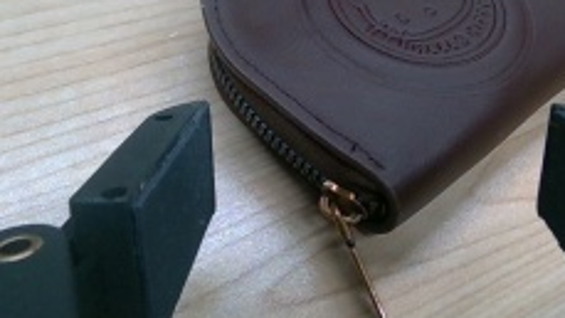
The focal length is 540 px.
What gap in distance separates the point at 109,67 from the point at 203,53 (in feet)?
0.084

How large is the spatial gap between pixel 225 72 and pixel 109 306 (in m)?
0.070

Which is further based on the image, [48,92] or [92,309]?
[48,92]

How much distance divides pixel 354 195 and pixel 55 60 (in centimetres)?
8.9

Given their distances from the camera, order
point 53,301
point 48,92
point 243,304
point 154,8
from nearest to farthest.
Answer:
point 53,301
point 243,304
point 48,92
point 154,8

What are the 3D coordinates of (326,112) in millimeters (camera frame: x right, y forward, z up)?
(10, 118, 11)

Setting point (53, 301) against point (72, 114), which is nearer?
point (53, 301)

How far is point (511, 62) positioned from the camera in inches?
5.18

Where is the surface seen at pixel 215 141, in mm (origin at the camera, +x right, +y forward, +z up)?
(-17, 140, 5)

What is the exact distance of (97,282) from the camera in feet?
0.235

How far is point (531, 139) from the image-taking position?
154 millimetres

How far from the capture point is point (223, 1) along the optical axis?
128 mm

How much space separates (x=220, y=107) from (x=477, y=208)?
0.073m

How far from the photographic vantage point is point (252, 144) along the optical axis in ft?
0.463

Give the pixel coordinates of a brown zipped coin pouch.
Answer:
(405, 23)

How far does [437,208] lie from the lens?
138 mm

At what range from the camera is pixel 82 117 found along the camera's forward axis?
13.9 cm

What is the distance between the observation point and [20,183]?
0.418ft
